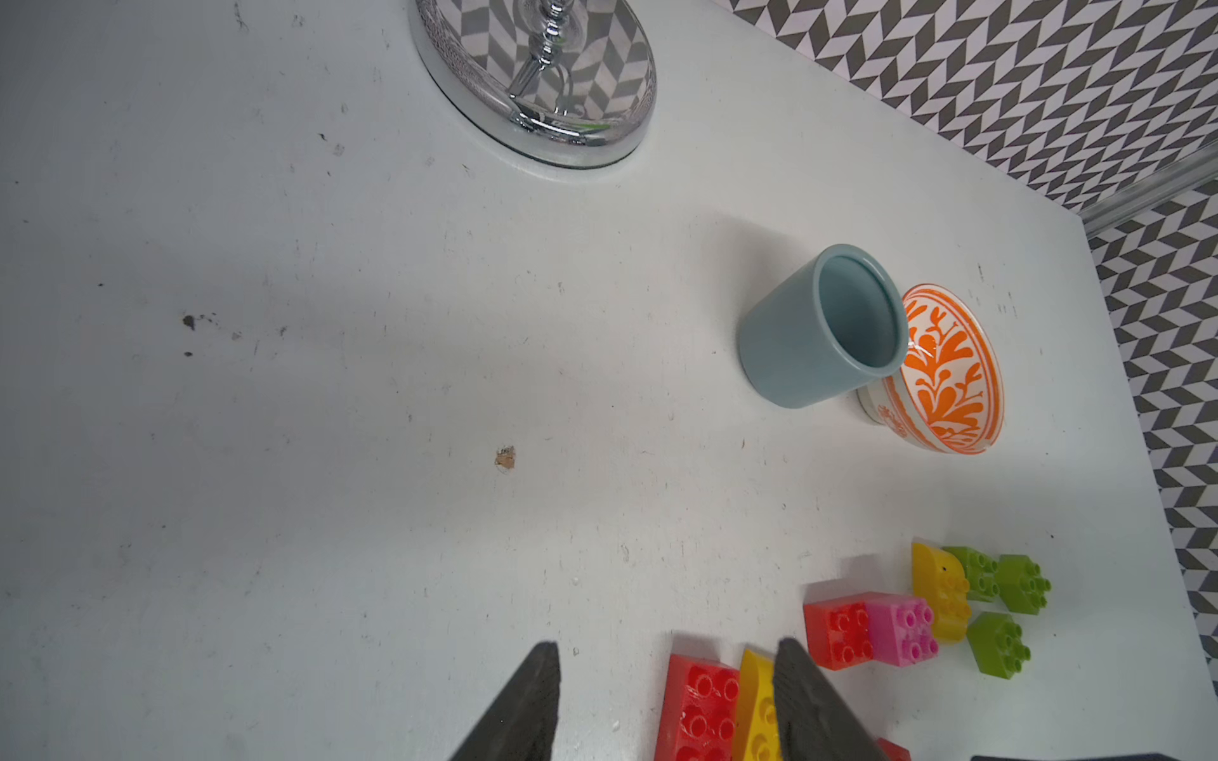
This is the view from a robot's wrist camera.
need width of the pink brick seen at x=903, y=643 -> approximately 0.037 m
Depth reading at the bowl? -> approximately 0.338 m
Estimate the yellow curved-end brick seen at x=941, y=582's real width, not how big it looks in the image. -> approximately 0.037 m
Not the pixel distance, the real one: how far is the bowl seen at x=941, y=403 from the yellow curved-end brick seen at x=941, y=582? -> approximately 0.127 m
Camera-wise, the pink brick seen at x=903, y=643 or the yellow curved-end brick seen at x=941, y=582, which is closer? -> the pink brick
